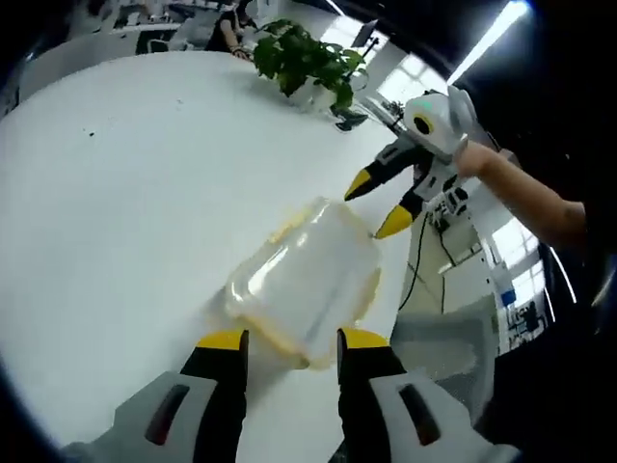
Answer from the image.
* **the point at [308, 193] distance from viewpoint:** 354 mm.
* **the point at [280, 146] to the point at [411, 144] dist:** 259 mm.
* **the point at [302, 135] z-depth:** 471 mm.
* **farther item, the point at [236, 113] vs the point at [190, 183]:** The point at [236, 113].
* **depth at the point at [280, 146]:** 393 mm.
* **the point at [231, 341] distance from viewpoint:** 87 mm.
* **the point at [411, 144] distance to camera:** 230 mm.
